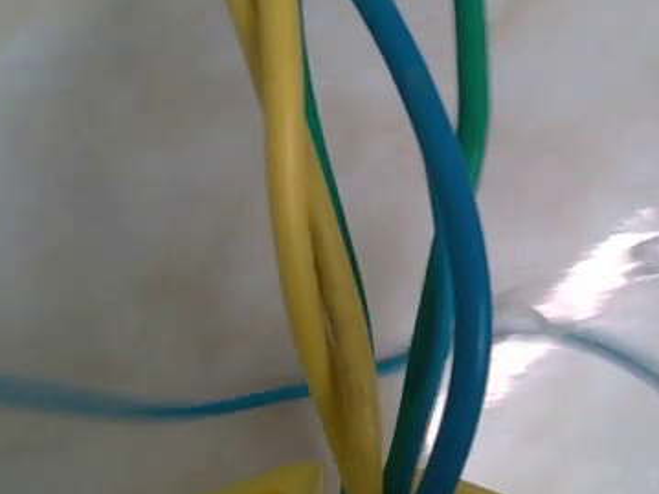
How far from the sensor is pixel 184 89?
96 millimetres

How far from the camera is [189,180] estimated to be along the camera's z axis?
0.321ft

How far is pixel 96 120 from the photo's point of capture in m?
0.10

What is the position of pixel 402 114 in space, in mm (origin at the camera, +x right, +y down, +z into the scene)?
(10, -19, 101)

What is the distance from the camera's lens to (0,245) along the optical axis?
0.312 ft

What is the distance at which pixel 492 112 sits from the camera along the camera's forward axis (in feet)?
0.34

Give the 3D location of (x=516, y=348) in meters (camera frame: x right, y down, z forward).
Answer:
(0.028, 0.015, 0.109)

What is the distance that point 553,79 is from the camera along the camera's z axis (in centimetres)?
10.4

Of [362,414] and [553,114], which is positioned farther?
[553,114]

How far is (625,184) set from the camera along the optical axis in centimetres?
10.8

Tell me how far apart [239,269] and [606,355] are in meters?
0.06

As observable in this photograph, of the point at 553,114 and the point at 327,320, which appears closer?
the point at 327,320

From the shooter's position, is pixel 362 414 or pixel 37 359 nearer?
pixel 362 414

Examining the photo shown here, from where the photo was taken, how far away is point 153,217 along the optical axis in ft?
0.32

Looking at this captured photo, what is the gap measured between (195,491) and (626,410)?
2.67 inches

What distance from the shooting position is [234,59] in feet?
0.32

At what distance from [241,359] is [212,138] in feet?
0.10

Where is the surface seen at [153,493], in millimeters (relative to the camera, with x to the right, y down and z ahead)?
(-25, 35, 103)

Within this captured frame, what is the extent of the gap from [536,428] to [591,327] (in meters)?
0.02
